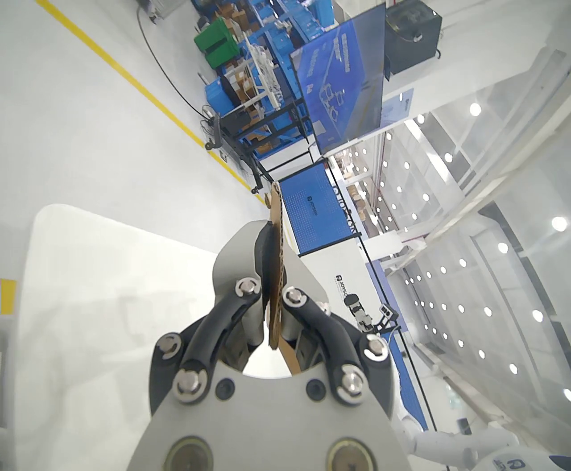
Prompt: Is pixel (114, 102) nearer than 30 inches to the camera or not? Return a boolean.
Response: false

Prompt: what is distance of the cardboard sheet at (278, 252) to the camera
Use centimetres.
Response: 10.8 centimetres

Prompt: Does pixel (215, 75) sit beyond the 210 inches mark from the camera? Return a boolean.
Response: false

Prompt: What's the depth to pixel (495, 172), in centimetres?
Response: 296.6 centimetres

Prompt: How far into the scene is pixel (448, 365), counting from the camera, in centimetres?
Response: 531.0 centimetres

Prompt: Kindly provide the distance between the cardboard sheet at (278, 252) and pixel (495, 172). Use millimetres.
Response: 4510 millimetres

